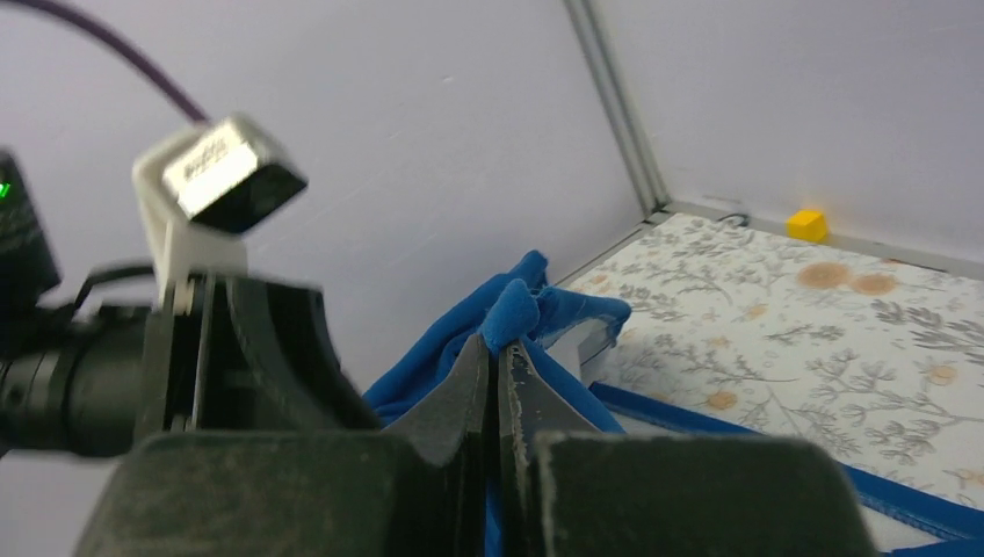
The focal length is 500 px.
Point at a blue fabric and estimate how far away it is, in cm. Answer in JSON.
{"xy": [934, 515], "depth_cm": 25.4}
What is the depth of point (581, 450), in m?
0.033
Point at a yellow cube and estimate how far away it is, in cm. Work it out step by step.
Location: (808, 223)
Edges: (787, 226), (826, 226)
Span in the image = 826 - 787 = 39 px
Actual span ≈ 3.7 cm
Depth = focal length * actual span / span in the image = 500 * 3.7 / 39 = 47.4 cm
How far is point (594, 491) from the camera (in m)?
0.031
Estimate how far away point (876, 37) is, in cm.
36.4
